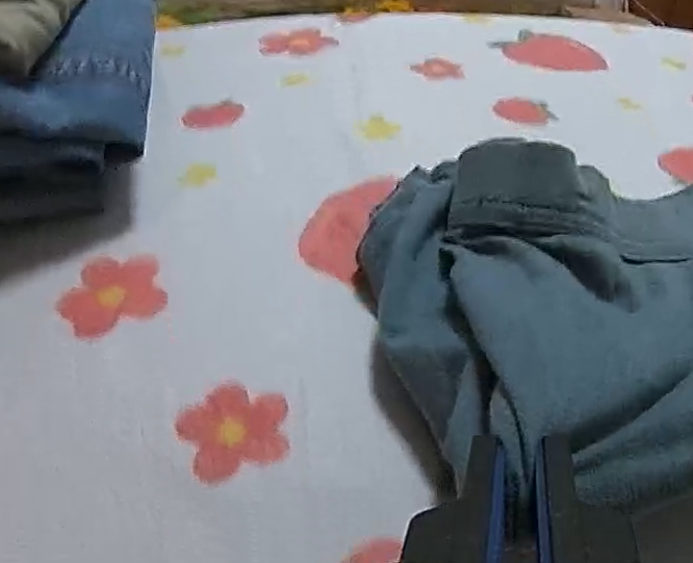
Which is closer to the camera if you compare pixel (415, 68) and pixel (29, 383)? pixel (29, 383)
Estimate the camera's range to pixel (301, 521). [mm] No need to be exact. 152
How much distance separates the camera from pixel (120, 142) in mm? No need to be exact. 230
